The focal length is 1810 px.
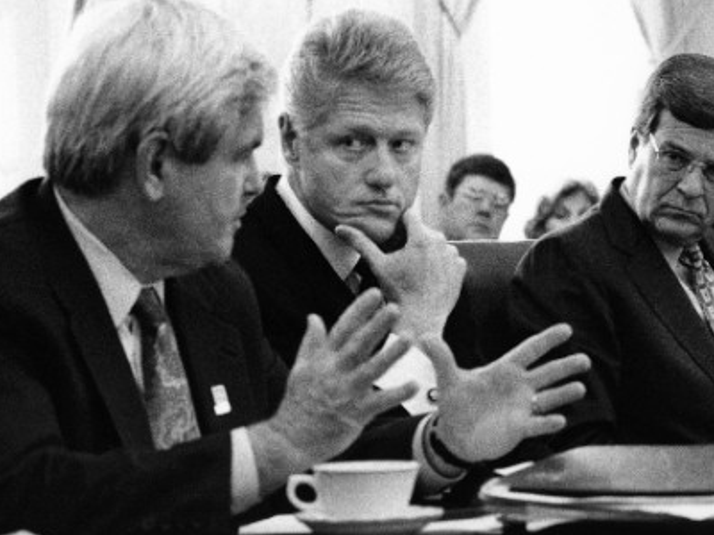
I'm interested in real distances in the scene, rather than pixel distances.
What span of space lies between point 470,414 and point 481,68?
613cm

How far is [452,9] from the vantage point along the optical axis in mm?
7929

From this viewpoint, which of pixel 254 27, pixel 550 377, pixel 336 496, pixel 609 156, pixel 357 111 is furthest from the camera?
pixel 609 156

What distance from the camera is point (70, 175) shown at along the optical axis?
87.3 inches

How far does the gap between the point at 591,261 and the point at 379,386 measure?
552 mm

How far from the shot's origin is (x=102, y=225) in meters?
2.25

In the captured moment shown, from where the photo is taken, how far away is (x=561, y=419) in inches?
82.1

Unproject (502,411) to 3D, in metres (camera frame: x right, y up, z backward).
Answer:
(0.17, -0.17, -2.16)

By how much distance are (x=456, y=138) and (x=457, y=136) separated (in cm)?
1

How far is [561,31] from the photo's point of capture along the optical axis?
8519mm

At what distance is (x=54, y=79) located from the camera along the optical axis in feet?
7.30

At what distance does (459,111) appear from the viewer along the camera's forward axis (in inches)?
311

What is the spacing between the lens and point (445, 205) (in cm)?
693

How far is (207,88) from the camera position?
85.9 inches

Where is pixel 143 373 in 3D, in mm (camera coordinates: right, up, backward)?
(-265, -132, -2248)

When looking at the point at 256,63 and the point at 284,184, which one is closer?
the point at 256,63

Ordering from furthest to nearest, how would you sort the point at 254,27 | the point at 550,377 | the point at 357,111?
the point at 254,27 > the point at 357,111 > the point at 550,377

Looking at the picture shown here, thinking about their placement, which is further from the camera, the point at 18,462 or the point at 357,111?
the point at 357,111

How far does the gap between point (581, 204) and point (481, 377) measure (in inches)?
196

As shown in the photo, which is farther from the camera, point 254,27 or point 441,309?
point 254,27

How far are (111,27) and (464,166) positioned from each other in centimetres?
479

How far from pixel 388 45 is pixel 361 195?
26cm

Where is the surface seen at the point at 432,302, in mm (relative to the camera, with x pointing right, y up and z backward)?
(129, -59, -3073)
